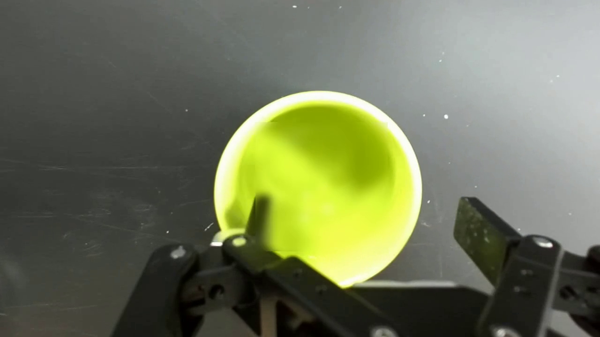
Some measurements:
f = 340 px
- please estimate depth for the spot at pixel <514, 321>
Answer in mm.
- 73 mm
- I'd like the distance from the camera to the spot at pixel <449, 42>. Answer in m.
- 0.220 m
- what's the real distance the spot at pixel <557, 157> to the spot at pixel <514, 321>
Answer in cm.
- 21.5 cm
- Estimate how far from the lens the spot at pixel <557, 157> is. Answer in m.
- 0.238 m
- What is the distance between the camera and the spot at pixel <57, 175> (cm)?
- 23.9 cm
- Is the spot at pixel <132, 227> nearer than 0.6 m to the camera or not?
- Yes
